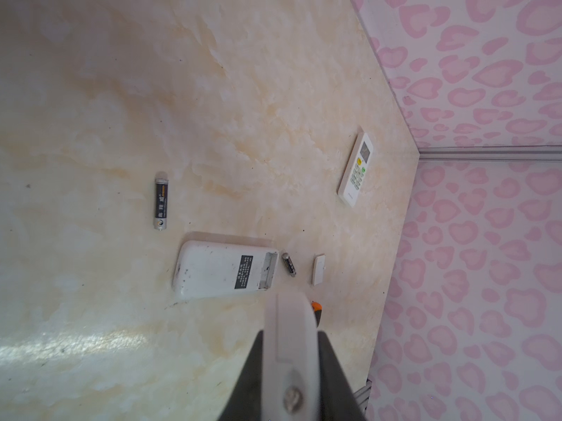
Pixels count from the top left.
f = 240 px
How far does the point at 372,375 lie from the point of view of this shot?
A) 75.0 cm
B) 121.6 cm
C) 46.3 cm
A)
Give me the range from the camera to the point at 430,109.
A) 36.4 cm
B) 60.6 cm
B)
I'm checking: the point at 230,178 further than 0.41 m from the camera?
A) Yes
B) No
B)
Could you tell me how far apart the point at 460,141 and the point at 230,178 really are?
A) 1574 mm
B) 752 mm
B)
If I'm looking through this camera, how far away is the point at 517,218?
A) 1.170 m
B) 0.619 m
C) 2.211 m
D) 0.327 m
B)
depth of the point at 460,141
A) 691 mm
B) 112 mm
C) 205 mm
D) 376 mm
A)
